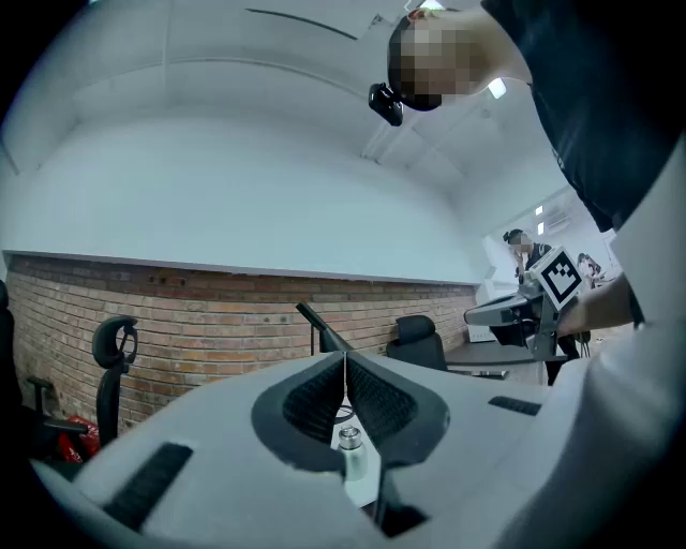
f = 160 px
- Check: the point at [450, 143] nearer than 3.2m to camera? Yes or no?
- Yes
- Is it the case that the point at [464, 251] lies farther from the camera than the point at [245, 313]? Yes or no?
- Yes
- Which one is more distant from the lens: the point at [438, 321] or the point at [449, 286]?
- The point at [449, 286]
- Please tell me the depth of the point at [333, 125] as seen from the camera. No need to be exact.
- 1.4m
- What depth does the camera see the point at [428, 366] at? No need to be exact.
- 1.0m
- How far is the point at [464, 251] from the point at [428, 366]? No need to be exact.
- 1.8m
